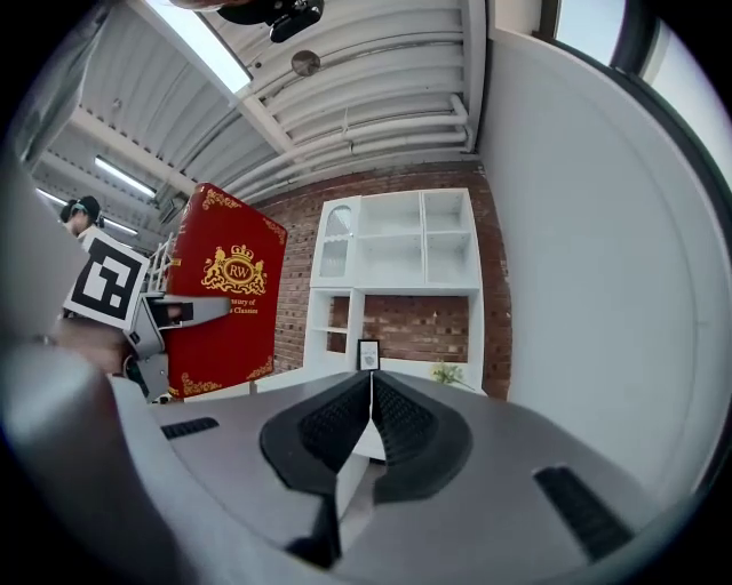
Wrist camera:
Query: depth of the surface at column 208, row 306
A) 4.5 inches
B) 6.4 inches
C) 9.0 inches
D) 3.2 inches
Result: B
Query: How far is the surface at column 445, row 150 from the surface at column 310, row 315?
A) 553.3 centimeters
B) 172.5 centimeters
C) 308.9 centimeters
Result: B
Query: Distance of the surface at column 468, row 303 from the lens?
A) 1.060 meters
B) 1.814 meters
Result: A
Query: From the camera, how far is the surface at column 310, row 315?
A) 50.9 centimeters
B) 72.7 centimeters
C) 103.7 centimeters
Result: C
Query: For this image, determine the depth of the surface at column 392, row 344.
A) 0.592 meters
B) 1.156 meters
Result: B
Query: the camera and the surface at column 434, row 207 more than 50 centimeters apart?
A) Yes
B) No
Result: A
